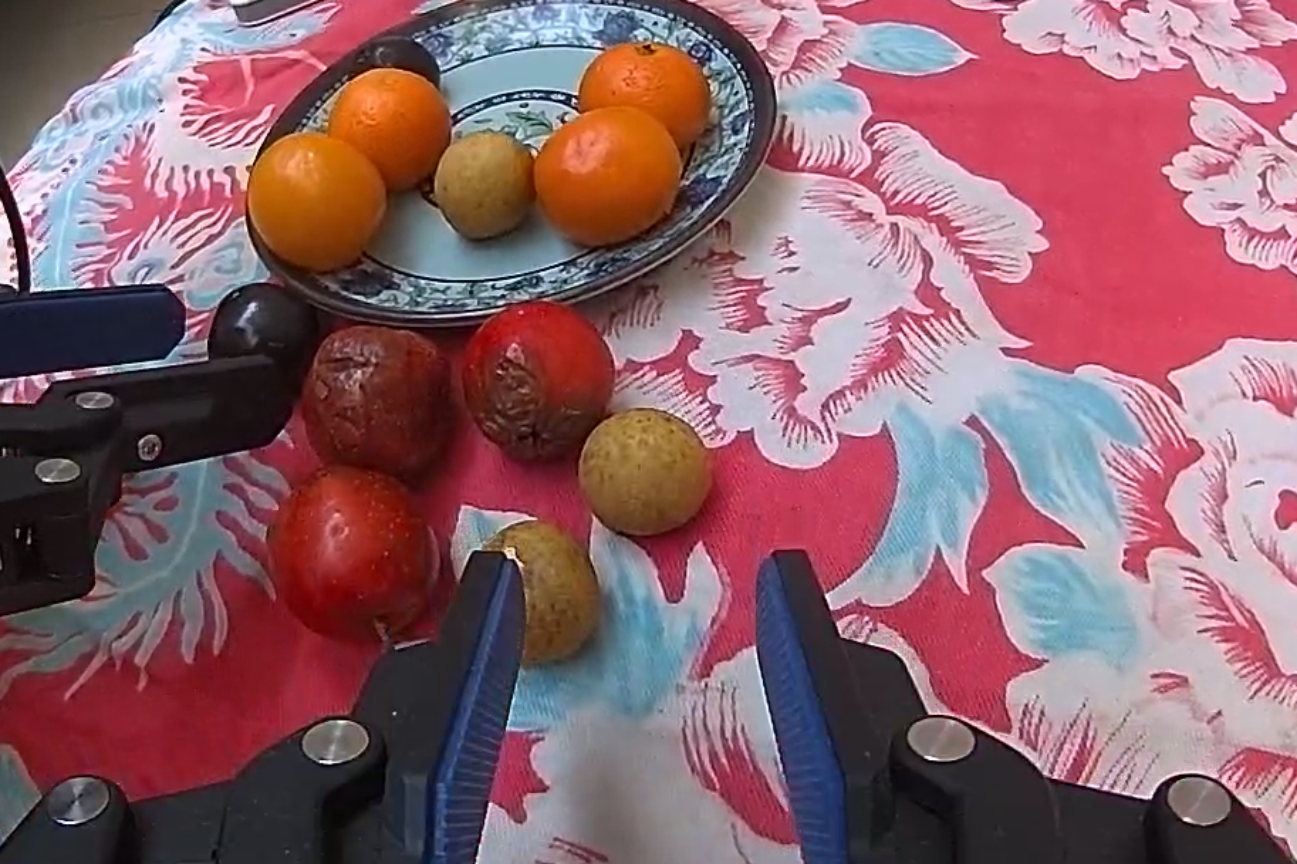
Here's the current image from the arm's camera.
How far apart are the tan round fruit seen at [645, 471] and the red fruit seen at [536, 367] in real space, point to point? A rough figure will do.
~3 centimetres.

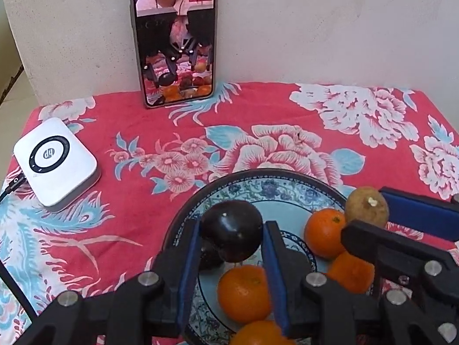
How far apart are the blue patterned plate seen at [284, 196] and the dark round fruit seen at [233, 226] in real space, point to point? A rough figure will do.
~10 centimetres.

